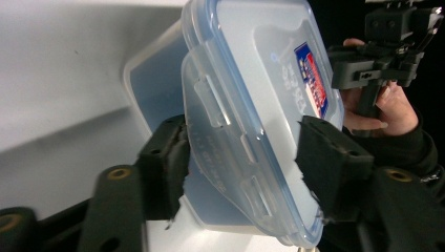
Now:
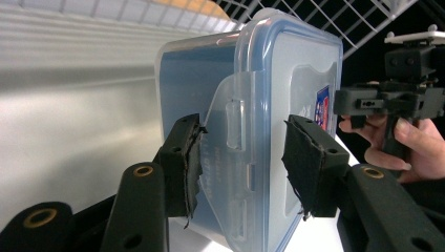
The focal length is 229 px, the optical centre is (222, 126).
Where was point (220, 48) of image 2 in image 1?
moved
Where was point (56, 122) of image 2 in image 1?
out of view
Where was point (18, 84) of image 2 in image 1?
out of view
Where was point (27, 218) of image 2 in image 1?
on the gripper
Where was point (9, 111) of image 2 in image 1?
out of view
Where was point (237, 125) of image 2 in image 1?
moved
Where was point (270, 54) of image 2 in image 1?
moved
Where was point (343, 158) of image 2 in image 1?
on the gripper
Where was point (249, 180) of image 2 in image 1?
moved
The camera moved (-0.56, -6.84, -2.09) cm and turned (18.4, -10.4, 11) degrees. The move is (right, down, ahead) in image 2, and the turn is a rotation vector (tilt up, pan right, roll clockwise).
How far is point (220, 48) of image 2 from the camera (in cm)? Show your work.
Same point in image 1: it moved, so can't triangulate
Depth by eye ≈ 10.0 cm
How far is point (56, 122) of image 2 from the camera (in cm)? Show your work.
Same point in image 1: out of view, so can't triangulate
Depth by eye ≈ 13.7 cm
